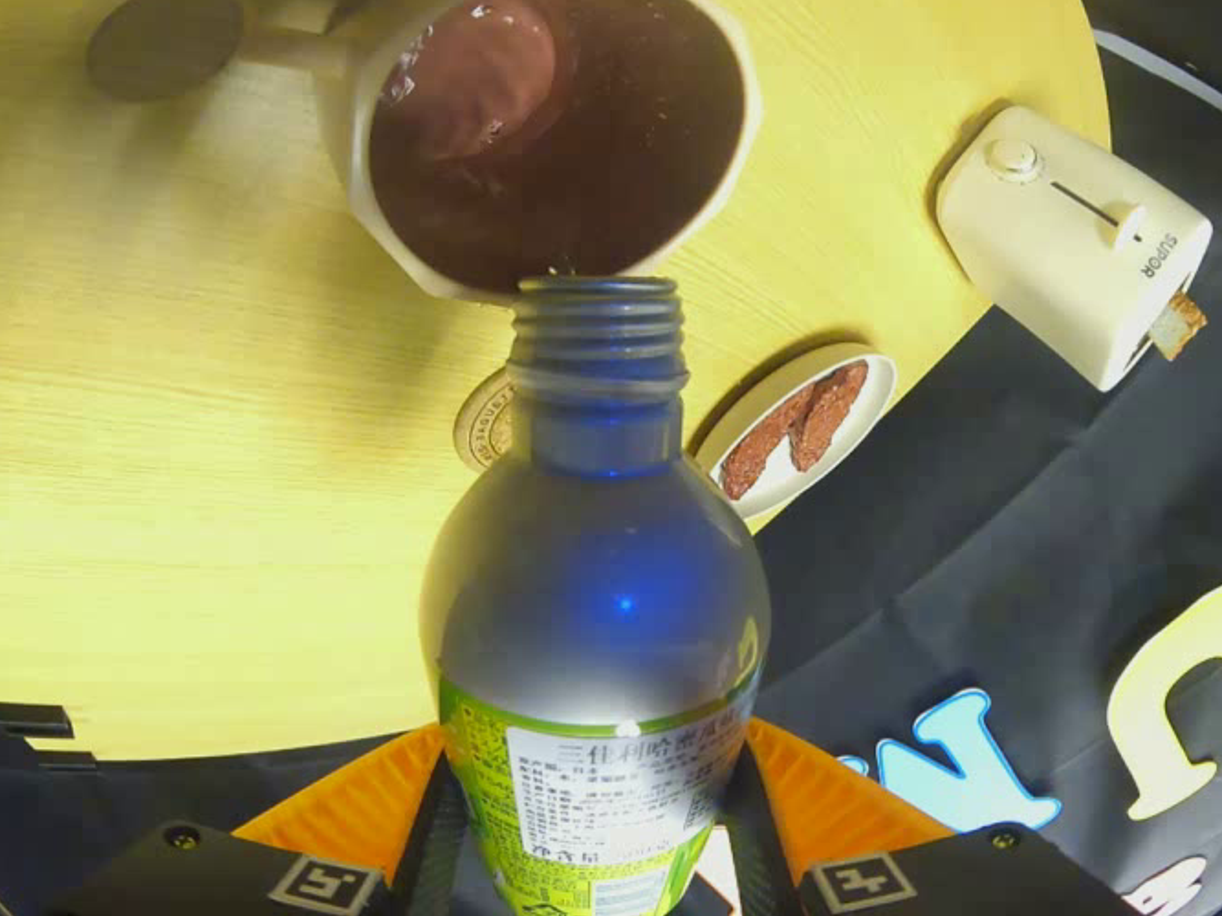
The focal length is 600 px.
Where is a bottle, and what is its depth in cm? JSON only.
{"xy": [592, 605], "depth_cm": 8.3}
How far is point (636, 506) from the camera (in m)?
0.09
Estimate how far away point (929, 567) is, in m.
0.61
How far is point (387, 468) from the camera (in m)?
0.28
